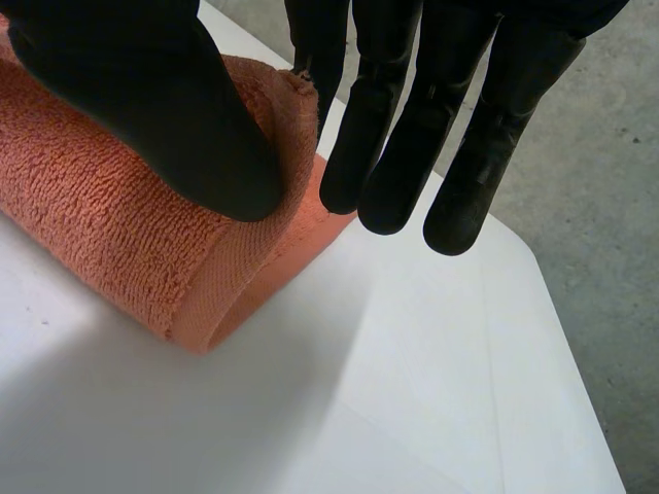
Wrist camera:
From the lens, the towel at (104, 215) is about 13.5 centimeters away.
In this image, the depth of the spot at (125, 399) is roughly 13.7 centimeters.
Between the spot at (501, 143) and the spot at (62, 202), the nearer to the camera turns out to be the spot at (501, 143).
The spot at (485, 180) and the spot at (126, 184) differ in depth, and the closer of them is the spot at (485, 180).
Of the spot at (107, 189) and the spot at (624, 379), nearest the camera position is the spot at (107, 189).
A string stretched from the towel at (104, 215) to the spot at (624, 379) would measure 89.4 centimeters.
